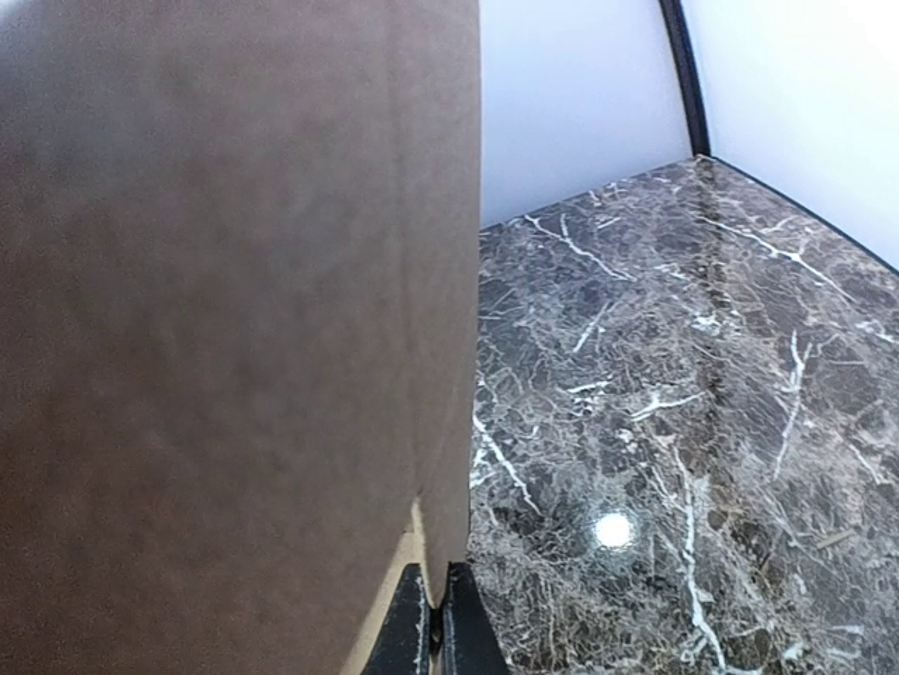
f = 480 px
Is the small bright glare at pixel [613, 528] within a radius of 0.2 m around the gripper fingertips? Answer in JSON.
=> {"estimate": false}
